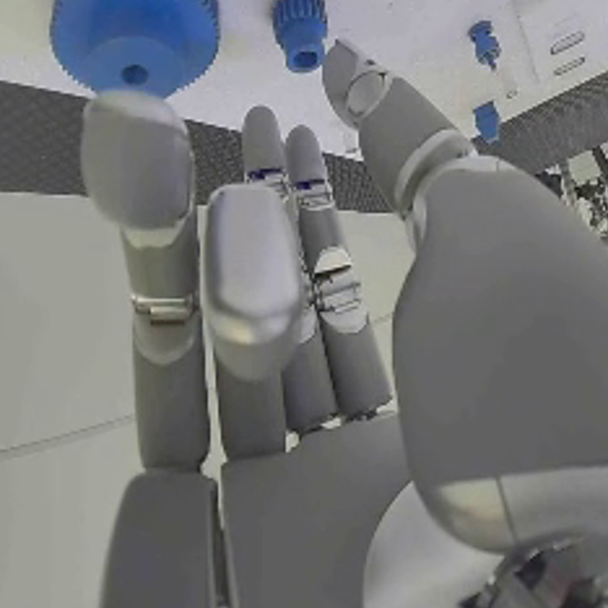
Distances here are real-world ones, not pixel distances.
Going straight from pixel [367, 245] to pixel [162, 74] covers 122.9 centimeters.
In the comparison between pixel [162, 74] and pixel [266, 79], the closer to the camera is pixel [162, 74].
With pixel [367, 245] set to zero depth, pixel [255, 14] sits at -118.2 centimeters.
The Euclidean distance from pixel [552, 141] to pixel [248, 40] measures 43.8 centimeters.
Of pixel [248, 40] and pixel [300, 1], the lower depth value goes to pixel [300, 1].
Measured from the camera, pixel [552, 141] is 36.9 centimeters away.
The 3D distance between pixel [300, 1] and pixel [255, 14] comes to 2.0 centimeters.
